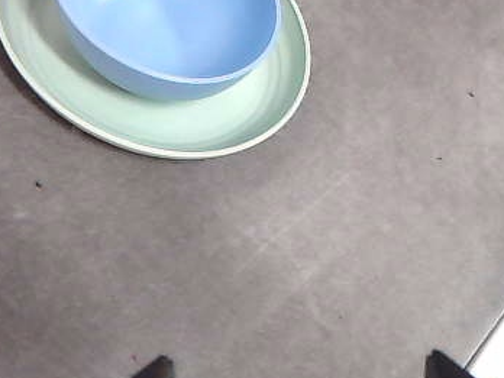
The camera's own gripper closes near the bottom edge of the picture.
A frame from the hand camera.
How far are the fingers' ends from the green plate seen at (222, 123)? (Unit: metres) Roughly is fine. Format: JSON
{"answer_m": 0.32}

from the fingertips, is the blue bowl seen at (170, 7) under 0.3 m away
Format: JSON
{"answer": false}

